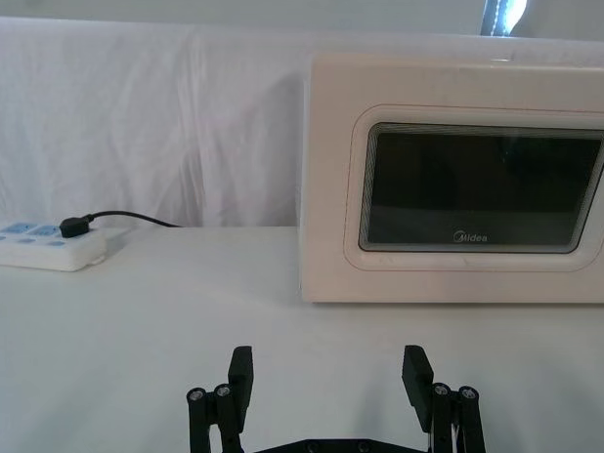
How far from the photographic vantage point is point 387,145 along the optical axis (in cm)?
34.4

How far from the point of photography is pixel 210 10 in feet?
2.541

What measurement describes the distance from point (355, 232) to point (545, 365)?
0.677ft

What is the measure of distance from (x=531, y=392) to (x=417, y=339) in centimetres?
10.0

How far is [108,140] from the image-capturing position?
0.625m

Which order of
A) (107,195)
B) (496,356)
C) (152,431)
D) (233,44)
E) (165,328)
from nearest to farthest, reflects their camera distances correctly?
(152,431), (496,356), (165,328), (233,44), (107,195)

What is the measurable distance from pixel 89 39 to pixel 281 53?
28.3 centimetres

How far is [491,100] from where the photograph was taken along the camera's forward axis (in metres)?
0.329

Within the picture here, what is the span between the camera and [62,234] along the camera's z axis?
0.508 metres

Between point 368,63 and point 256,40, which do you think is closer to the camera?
point 368,63

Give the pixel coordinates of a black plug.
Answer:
(77, 224)

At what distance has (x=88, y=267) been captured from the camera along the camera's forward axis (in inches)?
19.39

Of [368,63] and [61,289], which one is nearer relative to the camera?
[368,63]

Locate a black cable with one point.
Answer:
[147, 218]

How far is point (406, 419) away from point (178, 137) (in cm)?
53.4

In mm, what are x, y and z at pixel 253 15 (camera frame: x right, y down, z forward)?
(-100, -436, 794)

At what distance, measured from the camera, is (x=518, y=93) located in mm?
327

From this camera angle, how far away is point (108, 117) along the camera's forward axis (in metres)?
0.612

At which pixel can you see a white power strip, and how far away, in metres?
[45,246], 0.478 metres

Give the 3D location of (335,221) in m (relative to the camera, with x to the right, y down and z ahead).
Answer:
(0.032, -0.005, 0.367)
